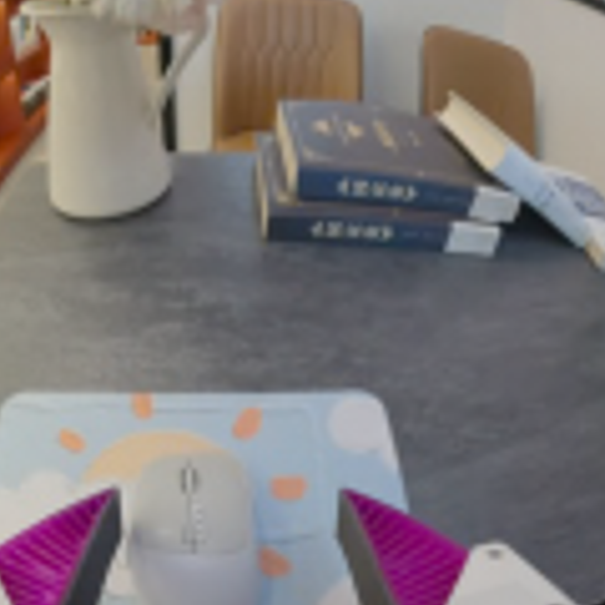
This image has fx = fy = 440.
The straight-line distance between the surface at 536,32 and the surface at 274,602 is 1540 millimeters.
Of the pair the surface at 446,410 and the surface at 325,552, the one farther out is the surface at 446,410.
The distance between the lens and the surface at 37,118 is 2115 millimeters.
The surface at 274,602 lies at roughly 188 millimeters from the camera.
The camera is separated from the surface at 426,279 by 382 millimeters.
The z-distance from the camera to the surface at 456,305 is 365 millimeters.
